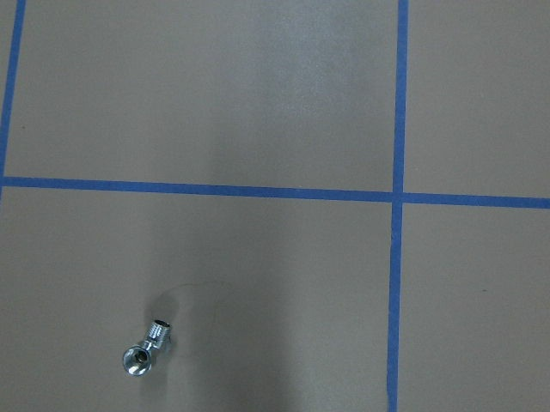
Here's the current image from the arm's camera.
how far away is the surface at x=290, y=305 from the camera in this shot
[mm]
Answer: 382 millimetres
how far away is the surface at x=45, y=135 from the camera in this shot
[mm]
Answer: 410 millimetres
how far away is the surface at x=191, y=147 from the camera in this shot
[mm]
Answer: 400 millimetres
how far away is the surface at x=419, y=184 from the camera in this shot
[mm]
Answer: 385 millimetres
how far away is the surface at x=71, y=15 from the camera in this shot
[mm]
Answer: 420 millimetres
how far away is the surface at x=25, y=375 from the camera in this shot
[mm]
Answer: 389 millimetres
